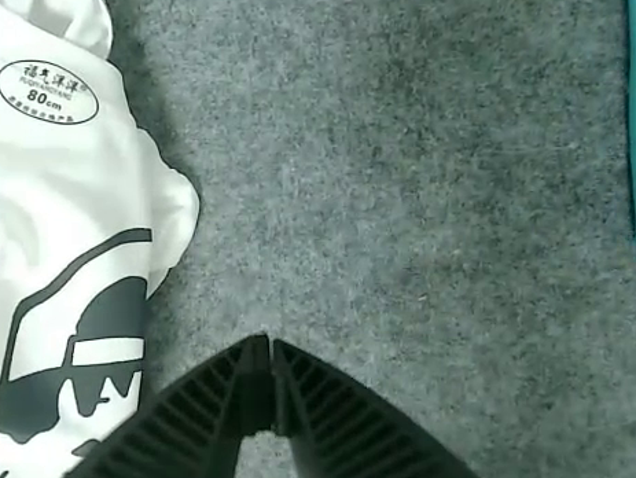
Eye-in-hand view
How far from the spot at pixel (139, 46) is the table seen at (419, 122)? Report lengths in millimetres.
approximately 117 mm

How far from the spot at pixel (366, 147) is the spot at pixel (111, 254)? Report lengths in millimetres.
approximately 108 mm

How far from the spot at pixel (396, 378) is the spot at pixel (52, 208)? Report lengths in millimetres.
approximately 150 mm

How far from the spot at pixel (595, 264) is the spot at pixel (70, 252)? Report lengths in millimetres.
approximately 201 mm

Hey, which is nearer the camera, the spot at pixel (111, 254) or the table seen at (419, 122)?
the spot at pixel (111, 254)

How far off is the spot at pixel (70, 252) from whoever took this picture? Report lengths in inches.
approximately 8.0 in

